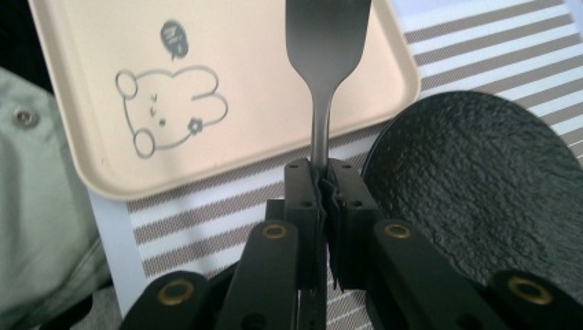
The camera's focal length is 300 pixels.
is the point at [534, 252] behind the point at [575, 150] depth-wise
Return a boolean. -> False
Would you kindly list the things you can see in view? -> I can see a tray with a cartoon drawing, a metal utensil, a round textured plate, a striped mat, some pale green fabric with a metal snap, and the gripper.
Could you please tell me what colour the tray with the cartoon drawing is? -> The tray is cream.
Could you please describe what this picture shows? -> A black gripper holds a grey metal utensil above a striped mat, with a cream tray bearing a cartoon drawing and a round black textured plate nearby.
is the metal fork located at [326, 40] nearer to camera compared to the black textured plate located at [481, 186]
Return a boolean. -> True
